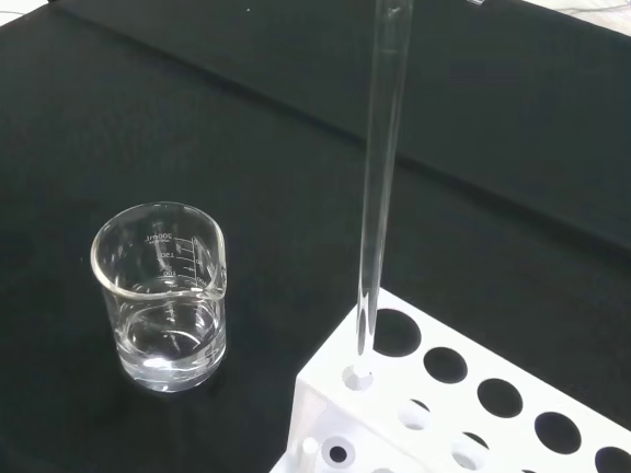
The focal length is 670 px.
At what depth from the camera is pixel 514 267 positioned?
494 millimetres

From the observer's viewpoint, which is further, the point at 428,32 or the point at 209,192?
the point at 428,32

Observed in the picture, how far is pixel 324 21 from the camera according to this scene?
0.719 meters

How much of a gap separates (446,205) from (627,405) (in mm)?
194

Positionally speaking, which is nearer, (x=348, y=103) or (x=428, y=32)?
(x=348, y=103)

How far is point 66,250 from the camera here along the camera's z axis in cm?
47.2

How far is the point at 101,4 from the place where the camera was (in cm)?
70.5

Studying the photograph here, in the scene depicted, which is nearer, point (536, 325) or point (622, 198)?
point (536, 325)

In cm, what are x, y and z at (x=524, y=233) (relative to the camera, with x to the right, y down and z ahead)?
(16.1, -0.2, 52.0)

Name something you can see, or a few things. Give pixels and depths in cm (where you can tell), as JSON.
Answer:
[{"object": "glass rod", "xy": [381, 173]}, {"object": "rack", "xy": [333, 402], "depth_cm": 31.1}]

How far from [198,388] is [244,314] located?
0.061m

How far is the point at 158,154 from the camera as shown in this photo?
0.550 meters

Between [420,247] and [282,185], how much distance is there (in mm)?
121

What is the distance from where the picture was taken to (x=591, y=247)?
514 mm

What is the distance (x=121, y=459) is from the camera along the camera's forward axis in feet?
1.225

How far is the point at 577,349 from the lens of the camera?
44.8 cm

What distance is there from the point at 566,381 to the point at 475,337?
0.061m

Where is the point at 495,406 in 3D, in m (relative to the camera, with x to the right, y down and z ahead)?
(0.087, 0.083, 0.327)
